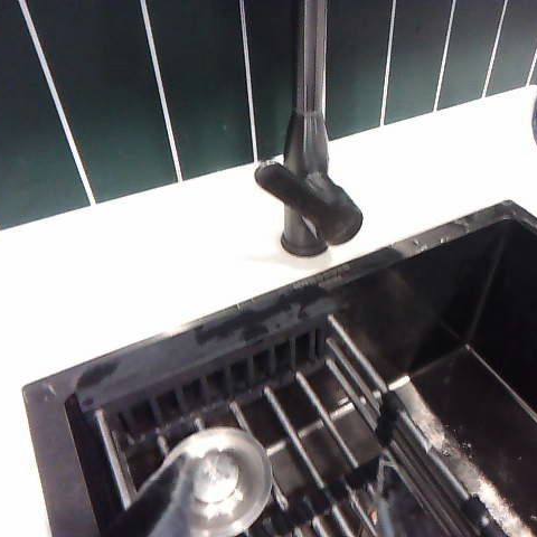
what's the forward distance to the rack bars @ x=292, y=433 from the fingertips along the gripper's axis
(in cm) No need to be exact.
24
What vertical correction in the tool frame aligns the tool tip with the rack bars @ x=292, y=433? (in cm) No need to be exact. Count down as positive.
25
